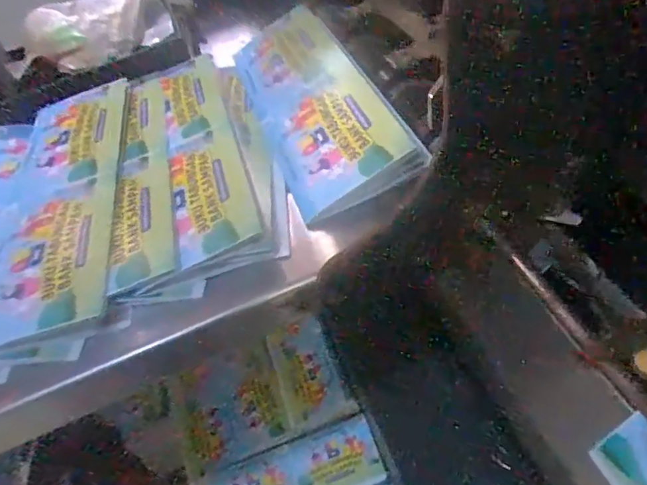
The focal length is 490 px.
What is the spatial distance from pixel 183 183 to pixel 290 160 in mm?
96

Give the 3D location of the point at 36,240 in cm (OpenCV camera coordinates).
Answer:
(-24.4, -0.2, 42.9)

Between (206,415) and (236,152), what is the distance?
74.5 cm

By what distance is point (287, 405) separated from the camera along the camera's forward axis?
38.61 inches

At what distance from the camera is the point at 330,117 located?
45.0 cm

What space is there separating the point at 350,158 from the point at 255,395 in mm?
739

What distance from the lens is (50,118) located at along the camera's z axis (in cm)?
55.6

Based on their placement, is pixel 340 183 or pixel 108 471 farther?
pixel 108 471

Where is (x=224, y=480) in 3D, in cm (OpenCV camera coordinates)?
(-19.1, 45.9, 97.1)

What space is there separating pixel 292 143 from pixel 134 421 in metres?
0.89

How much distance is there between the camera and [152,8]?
0.64 meters

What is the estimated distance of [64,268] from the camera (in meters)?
0.39

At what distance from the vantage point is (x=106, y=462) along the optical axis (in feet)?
3.82

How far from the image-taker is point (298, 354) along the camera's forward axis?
1.01 m

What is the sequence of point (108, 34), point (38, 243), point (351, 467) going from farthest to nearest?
point (351, 467) > point (108, 34) > point (38, 243)

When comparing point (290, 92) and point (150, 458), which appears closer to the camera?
point (290, 92)

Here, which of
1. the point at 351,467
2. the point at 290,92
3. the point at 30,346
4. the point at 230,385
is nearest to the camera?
the point at 30,346

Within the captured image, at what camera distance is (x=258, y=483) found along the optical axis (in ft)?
3.10

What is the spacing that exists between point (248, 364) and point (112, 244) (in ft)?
2.27

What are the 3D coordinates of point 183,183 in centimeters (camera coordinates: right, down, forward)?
(-12.1, -5.2, 43.2)

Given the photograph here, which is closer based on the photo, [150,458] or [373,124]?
[373,124]

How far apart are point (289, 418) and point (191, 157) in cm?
67.4

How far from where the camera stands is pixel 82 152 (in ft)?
1.58
